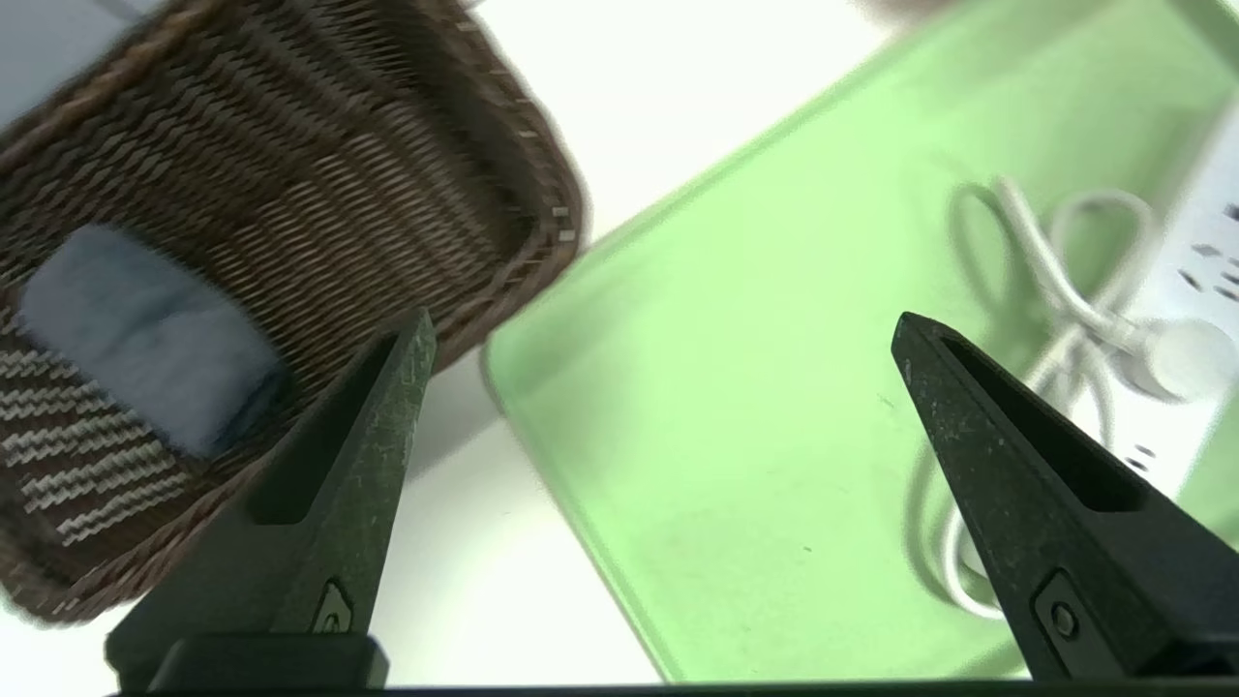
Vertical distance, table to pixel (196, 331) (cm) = 6
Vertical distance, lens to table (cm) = 32
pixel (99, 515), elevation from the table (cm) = 7
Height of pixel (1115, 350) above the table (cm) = 4
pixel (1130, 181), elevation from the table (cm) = 0
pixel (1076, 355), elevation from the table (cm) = 3
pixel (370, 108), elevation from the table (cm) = 2
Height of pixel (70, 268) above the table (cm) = 8
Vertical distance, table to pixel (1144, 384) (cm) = 4
